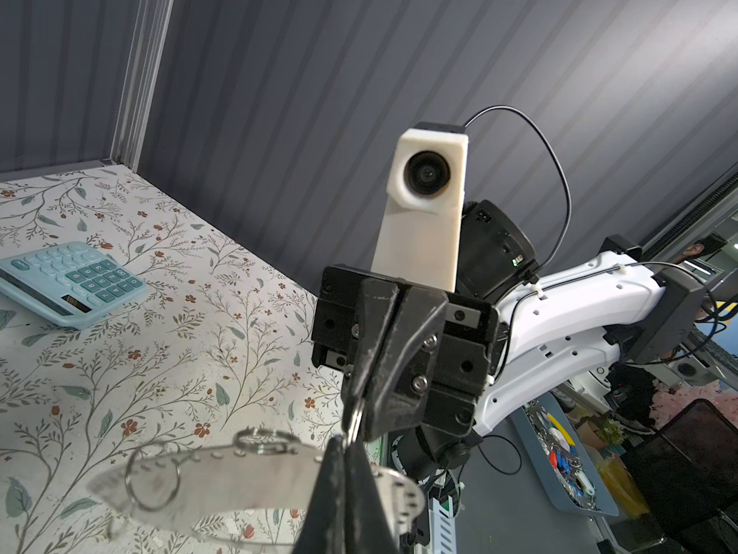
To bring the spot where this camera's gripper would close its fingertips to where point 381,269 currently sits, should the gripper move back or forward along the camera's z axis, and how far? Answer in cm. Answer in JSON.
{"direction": "forward", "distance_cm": 9.9}

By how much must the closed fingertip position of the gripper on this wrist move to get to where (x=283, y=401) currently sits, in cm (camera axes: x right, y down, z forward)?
(-12.1, 12.3, 36.3)

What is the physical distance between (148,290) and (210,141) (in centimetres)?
35.1

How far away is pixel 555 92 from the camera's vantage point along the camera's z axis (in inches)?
21.82

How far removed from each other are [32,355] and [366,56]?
24.69 inches

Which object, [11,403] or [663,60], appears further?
[663,60]

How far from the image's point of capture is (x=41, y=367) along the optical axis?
30.4cm

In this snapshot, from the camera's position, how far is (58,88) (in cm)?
47.5

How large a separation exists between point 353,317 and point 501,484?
60.7 centimetres

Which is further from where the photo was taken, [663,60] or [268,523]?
[663,60]

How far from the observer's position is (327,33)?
0.548 m

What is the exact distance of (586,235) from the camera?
2.118ft

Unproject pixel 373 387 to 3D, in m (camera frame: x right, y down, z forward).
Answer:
(0.001, 0.035, 0.108)

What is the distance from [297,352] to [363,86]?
0.469m

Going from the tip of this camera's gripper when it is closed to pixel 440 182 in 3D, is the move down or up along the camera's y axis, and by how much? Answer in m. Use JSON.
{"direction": "up", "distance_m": 0.094}

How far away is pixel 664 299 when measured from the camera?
341mm

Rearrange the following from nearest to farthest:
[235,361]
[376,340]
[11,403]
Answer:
[376,340] < [11,403] < [235,361]

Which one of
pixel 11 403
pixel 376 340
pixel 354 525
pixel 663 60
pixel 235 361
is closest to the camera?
pixel 354 525

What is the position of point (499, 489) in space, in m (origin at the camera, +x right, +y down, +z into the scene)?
(0.239, 0.368, 0.601)

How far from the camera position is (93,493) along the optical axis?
0.267 meters

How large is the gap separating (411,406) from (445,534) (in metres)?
0.428

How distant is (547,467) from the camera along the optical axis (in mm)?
687

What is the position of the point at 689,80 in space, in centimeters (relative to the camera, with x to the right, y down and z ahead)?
(50.0, -28.9, 53.5)

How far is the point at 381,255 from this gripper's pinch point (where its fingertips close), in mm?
115

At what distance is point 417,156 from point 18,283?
0.454 m

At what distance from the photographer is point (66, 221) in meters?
0.448

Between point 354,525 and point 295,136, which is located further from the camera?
point 295,136
